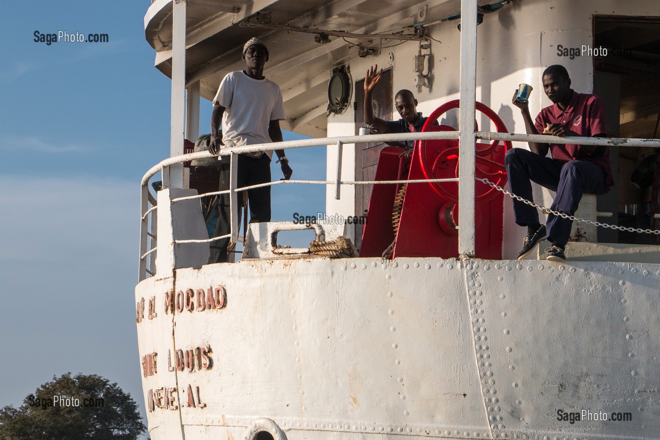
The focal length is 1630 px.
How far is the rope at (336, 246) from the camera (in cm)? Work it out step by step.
Endpoints: (308, 248), (355, 247)
Real size ≈ 37.0 cm
Apparent size = √((355 - 308)² + (248 - 247)²) = 47 px
Distance from the camera = focal length · real size / apparent size = 1630 · 37.0 / 47 = 1283.2 cm
